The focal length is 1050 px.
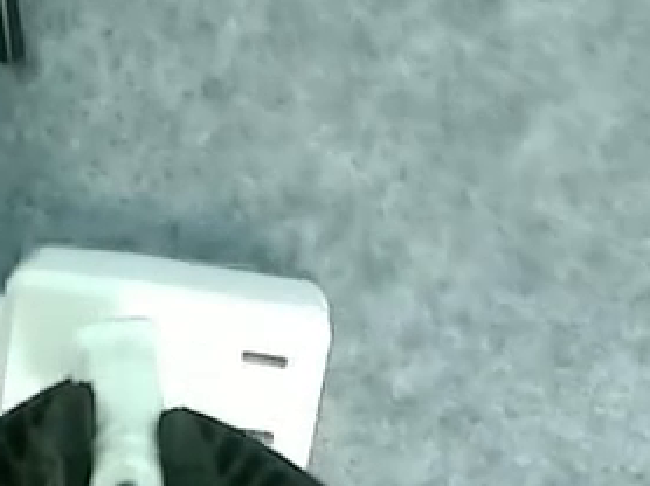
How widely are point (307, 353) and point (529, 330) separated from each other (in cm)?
4.0

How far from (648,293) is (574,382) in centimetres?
1.8

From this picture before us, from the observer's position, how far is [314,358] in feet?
0.470

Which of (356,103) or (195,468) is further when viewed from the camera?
(356,103)

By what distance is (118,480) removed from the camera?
11.5 centimetres

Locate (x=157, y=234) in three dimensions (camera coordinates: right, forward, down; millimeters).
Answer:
(-25, 155, -1)

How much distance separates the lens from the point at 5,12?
0.142m

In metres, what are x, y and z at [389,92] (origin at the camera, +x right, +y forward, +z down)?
(0.009, 0.152, -0.022)

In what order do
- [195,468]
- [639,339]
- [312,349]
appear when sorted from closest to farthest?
[195,468], [312,349], [639,339]

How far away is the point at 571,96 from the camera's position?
0.507ft

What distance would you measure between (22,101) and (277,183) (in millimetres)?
39

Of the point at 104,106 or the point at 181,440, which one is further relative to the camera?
the point at 104,106

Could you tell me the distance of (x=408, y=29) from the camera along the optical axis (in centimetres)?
15.0

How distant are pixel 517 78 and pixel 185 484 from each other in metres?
0.076

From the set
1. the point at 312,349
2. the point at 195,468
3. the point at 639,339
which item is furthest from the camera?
the point at 639,339

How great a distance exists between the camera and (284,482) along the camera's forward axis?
11.1 centimetres

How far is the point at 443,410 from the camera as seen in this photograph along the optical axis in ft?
0.553

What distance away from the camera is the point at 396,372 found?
0.166 metres

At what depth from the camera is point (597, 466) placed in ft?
0.571

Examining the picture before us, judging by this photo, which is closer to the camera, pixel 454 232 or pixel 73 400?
pixel 73 400

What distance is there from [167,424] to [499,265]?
0.062 metres

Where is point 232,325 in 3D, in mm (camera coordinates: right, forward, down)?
(-12, 141, 11)
